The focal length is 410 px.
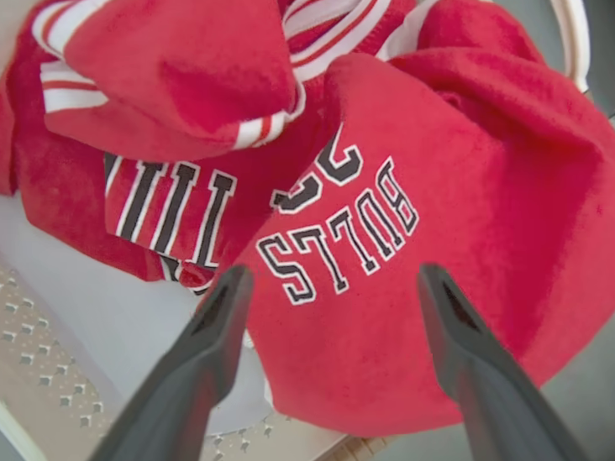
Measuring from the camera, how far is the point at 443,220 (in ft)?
0.492

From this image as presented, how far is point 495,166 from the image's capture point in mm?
159

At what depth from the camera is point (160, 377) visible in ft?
0.238

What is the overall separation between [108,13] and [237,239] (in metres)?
0.106

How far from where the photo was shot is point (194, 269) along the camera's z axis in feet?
0.666

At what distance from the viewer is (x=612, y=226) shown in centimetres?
13.5

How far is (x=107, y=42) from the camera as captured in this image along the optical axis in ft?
0.429

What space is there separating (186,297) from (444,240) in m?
0.163

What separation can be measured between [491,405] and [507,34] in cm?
18.5

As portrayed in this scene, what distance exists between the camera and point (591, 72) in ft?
1.240

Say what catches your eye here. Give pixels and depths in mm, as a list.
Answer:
- plain pale cloth (65,277): 229 mm

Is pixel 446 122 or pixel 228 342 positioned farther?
pixel 446 122

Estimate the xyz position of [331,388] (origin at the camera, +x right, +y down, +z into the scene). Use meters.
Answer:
(0.008, 0.052, 0.133)

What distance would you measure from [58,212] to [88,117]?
0.240ft

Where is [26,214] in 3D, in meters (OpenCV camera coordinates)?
(-0.144, -0.008, 0.214)

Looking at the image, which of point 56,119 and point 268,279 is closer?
point 268,279

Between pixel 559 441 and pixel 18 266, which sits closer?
pixel 559 441

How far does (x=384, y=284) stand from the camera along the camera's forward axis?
0.452ft
